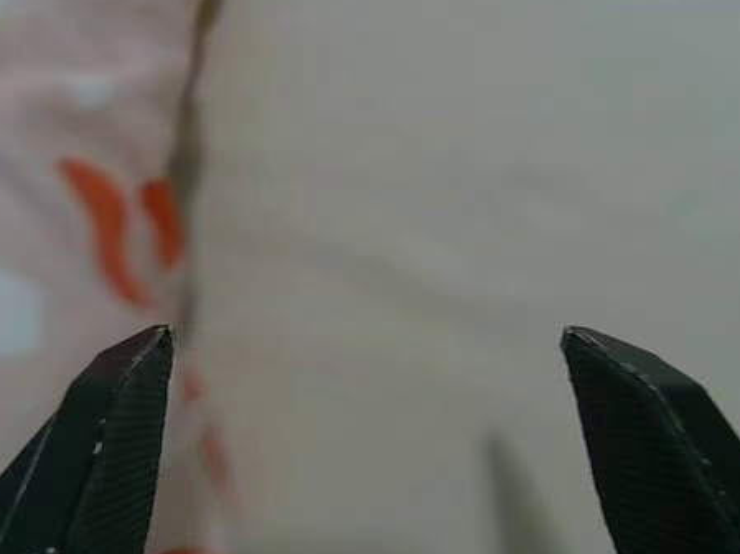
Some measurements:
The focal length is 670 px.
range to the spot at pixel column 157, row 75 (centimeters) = 20.6
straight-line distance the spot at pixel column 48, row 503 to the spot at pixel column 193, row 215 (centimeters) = 17.1
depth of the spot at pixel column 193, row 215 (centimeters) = 23.1
